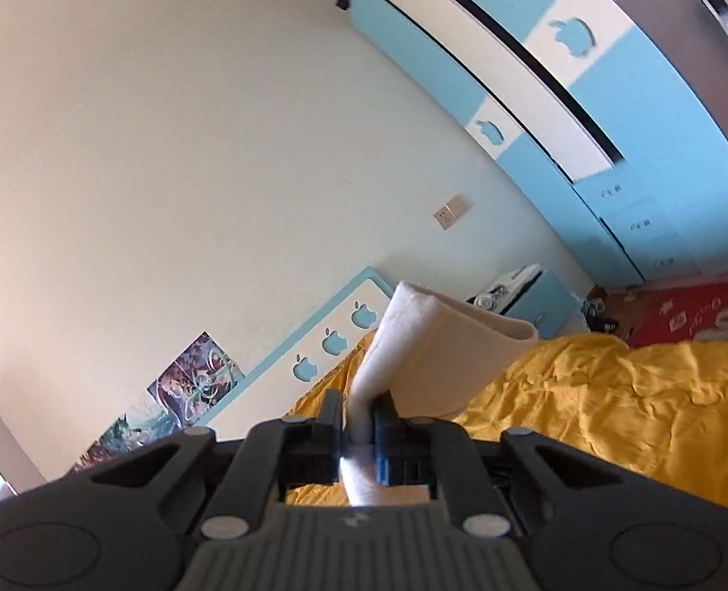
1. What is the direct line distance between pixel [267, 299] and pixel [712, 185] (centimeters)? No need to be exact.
Roughly 180 centimeters in a straight line.
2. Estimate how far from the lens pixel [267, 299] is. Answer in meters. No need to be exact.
Depth: 1.96 meters.
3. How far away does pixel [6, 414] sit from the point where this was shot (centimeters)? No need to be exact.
Around 180 centimeters.
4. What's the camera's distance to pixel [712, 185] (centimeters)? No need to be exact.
The camera is 103 centimeters from pixel [712, 185].
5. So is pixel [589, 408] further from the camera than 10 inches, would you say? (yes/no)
Yes
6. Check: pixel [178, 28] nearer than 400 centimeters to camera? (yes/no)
Yes
